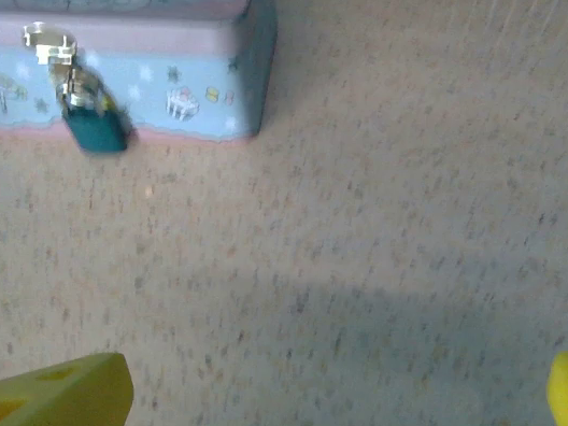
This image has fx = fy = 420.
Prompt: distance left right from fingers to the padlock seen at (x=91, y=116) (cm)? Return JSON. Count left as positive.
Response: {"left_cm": 12.5}

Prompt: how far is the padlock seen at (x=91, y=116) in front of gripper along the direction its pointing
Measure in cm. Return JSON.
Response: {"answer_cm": 14.6}

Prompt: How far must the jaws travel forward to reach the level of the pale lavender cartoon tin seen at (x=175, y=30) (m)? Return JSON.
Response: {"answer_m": 0.129}

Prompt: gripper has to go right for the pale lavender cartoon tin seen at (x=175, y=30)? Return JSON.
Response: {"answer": false}

